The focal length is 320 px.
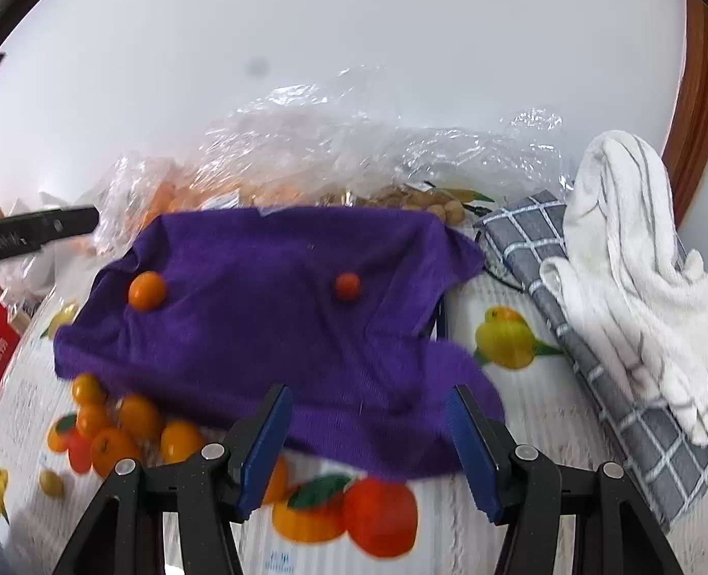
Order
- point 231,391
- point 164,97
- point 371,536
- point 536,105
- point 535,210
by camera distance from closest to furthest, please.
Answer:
point 371,536, point 231,391, point 535,210, point 536,105, point 164,97

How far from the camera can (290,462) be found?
0.167 meters

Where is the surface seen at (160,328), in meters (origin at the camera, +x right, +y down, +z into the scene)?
(-0.174, 0.034, 0.243)

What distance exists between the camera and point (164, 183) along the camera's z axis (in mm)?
341

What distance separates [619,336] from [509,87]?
30.2 centimetres

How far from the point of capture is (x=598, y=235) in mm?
226

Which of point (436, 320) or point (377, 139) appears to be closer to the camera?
point (436, 320)

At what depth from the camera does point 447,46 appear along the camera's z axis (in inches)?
10.48

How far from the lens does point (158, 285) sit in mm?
257

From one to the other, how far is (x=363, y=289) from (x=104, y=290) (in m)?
0.265

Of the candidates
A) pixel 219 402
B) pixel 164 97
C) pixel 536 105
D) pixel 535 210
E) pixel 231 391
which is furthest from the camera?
pixel 164 97

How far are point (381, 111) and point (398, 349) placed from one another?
22.8 centimetres

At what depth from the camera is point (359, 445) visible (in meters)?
0.153

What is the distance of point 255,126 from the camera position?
1.079 ft

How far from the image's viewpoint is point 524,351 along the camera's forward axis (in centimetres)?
21.2

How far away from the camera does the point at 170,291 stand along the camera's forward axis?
278mm

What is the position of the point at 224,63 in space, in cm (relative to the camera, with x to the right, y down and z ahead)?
(-16.4, -28.2, 29.5)

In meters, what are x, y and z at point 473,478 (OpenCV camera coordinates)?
(0.034, 0.055, 0.074)

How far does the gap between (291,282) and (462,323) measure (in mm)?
147

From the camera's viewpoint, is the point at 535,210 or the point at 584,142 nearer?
the point at 535,210

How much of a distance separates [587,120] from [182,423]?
1.741 ft

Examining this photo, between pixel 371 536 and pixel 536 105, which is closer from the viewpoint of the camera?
pixel 371 536

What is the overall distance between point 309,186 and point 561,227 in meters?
0.256
